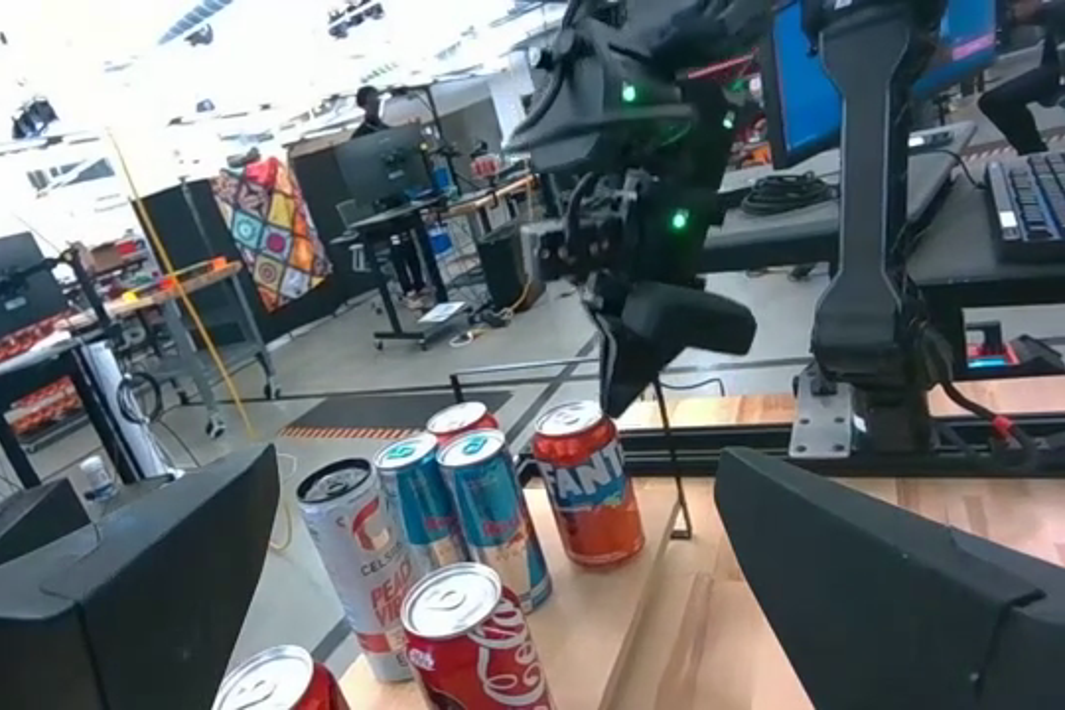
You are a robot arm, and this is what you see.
**Let me know the length of the orange can located at x=578, y=452. (in mm) Reply in plain English.**
Around 126 millimeters, longest side.

**Determine whether the blue-and-silver can located at x=478, y=466 is narrower than 99 millimeters. (yes/no)**
yes

**real length of the blue-and-silver can located at x=478, y=466 in mm? Reply in plain English.**
I make the blue-and-silver can located at x=478, y=466 about 138 millimeters.

**How much is the width of the orange can located at x=578, y=452 in mm? Reply in plain English.**
About 57 millimeters across.

**Estimate how far the blue-and-silver can located at x=478, y=466 lies from the orange can located at x=578, y=452 in the physical scene. (in mm) Reply in plain English.**
About 75 millimeters apart.

